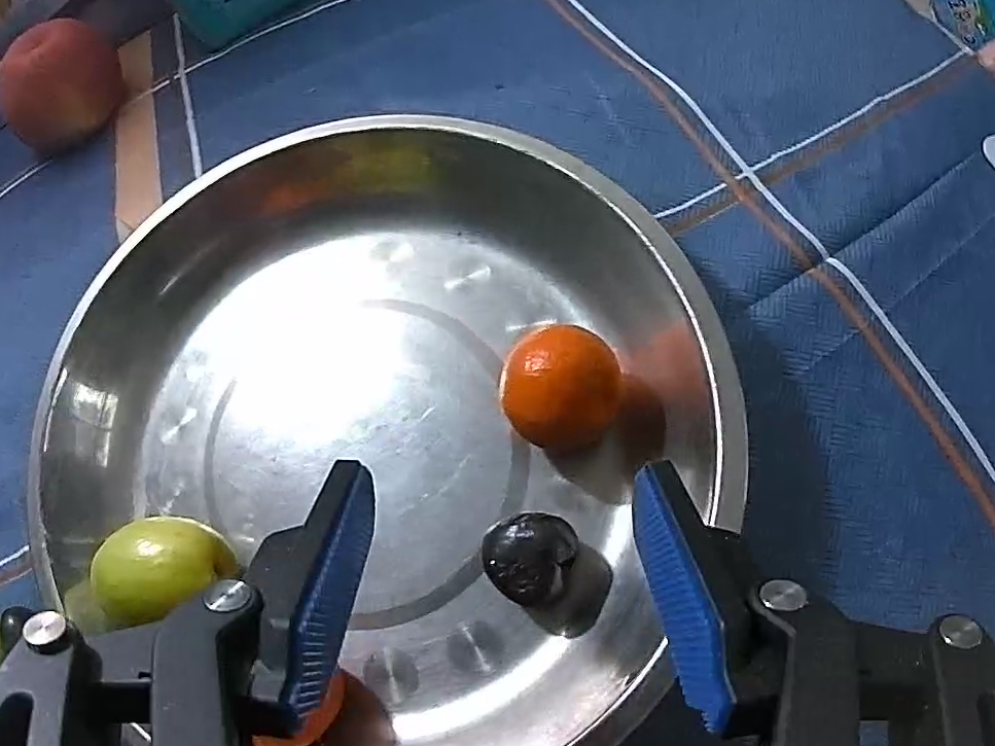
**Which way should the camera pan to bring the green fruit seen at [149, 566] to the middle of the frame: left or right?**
Left.

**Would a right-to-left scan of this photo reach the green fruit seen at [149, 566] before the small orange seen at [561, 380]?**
No.

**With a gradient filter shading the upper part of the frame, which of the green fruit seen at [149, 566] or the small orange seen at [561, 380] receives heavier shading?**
The small orange.

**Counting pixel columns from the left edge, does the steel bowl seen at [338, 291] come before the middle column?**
Yes.

